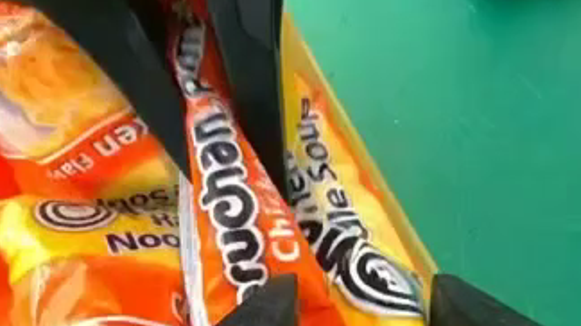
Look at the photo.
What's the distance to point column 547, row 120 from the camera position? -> Roughly 25.4 cm.
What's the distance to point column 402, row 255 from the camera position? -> Roughly 12.0 cm.
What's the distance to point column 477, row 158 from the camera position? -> Roughly 24.7 cm.
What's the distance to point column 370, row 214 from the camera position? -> Roughly 12.6 cm.
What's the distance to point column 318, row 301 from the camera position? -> Roughly 10.4 cm.
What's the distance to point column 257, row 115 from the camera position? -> Roughly 12.7 cm.
